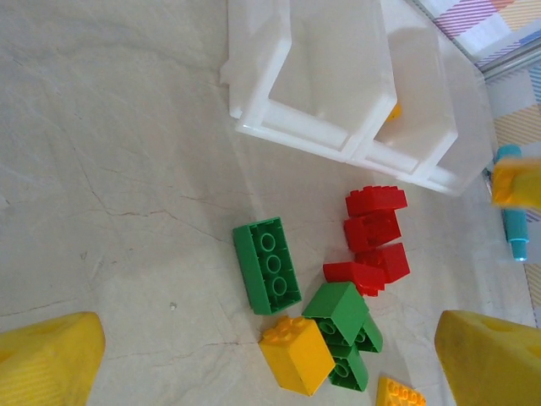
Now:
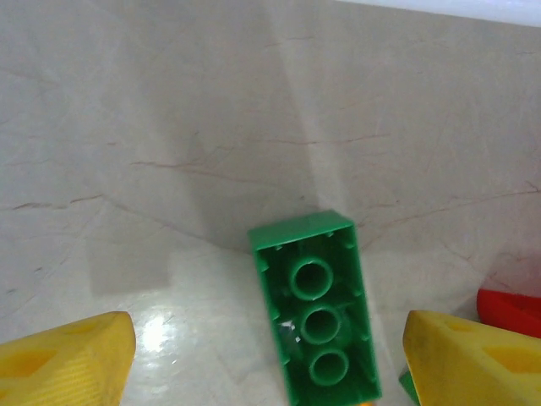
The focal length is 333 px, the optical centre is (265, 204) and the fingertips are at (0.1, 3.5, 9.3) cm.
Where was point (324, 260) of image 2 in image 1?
[270, 234]
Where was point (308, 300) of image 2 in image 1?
[267, 251]
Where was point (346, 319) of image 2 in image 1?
[282, 260]
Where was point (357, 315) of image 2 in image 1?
[286, 258]
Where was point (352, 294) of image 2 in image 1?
[283, 248]
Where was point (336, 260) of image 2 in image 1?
[274, 234]
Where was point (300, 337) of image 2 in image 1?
[267, 270]
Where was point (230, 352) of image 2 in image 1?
[225, 301]
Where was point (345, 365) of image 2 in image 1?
[285, 285]
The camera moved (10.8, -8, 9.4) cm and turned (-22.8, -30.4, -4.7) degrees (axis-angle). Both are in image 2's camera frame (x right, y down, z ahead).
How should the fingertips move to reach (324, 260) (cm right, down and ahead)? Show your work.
Same point in image 1: (270, 234)
Lens distortion: small
Corrected for the turn = (270, 234) rotated by (22.8, 30.4, 4.7) degrees = (478, 97)
Disparity in y = 97 - 260 = -163 px
Pixels from centre = 97 - 204 = -107 px
Depth = (focal length * move down - pixels from centre * move ahead) / disparity = (333 * (-8) - (-107) * 9.4) / (-163) = (-2664 - (-1005.8)) / (-163) = -1658.2 / (-163) = 10.2 cm
Right of the camera = (x - centre x) * depth / focal length = (324 - 265) * 10.2 / 333 = 1.8 cm
Down from the camera = (y - centre y) * depth / focal length = (260 - 204) * 10.2 / 333 = 1.7 cm
From the fingertips = (right, down, depth) - fingertips = (1.8, 1.7, 10.2) - (0.1, 3.5, 9.3) = (1.7, -1.8, 0.9) cm
Would closing now pinch that exact spot? no
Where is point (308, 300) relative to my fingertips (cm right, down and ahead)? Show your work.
Same point in image 1: (267, 251)
Lens distortion: small
Corrected for the turn = (267, 251) rotated by (22.8, 30.4, 4.7) degrees = (470, 118)
Disparity in y = 118 - 300 = -182 px
Pixels from centre = 118 - 204 = -86 px
Depth = (focal length * move down - pixels from centre * move ahead) / disparity = (333 * (-8) - (-86) * 9.4) / (-182) = (-2664 - (-808.4)) / (-182) = -1855.6 / (-182) = 10.2 cm
Right of the camera = (x - centre x) * depth / focal length = (308 - 265) * 10.2 / 333 = 1.3 cm
Down from the camera = (y - centre y) * depth / focal length = (300 - 204) * 10.2 / 333 = 2.9 cm
From the fingertips = (right, down, depth) - fingertips = (1.3, 2.9, 10.2) - (0.1, 3.5, 9.3) = (1.2, -0.6, 0.9) cm
Would closing now pinch that exact spot? maybe
